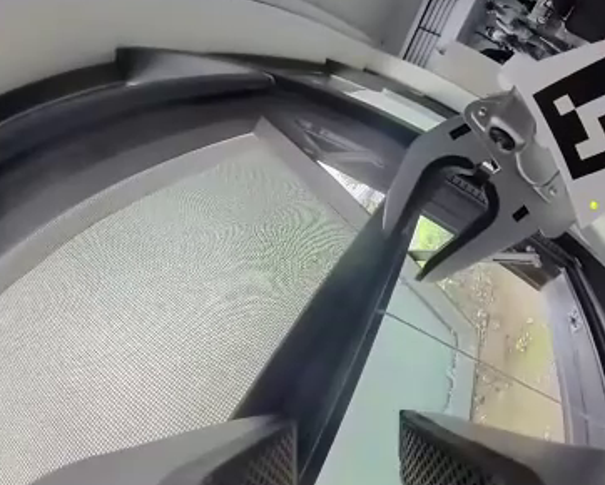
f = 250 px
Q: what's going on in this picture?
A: a wrist camera looks past two gripper fingers at a mesh-screened window with a dark frame, with another grey gripper-like claw and a black and white marker on the right.
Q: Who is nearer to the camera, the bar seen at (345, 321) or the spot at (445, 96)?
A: the bar seen at (345, 321)
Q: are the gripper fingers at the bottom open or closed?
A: open
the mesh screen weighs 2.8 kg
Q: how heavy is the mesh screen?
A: 2.8 kg
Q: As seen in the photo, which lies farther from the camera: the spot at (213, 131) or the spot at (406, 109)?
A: the spot at (406, 109)
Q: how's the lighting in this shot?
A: bright daylight from outside
